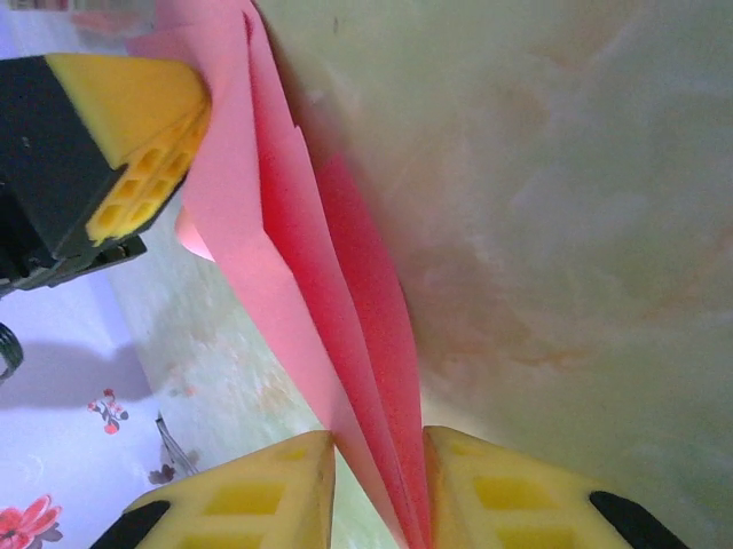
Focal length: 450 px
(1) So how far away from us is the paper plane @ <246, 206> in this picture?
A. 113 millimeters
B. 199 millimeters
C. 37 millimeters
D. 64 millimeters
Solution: A
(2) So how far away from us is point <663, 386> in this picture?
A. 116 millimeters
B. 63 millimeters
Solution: B
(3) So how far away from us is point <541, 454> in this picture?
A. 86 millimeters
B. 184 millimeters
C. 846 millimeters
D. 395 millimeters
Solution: A
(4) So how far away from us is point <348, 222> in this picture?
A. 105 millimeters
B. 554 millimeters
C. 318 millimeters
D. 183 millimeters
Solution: A
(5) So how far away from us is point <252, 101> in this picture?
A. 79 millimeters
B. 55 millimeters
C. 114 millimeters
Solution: C
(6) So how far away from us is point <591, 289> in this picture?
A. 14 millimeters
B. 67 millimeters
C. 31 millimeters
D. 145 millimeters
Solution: B
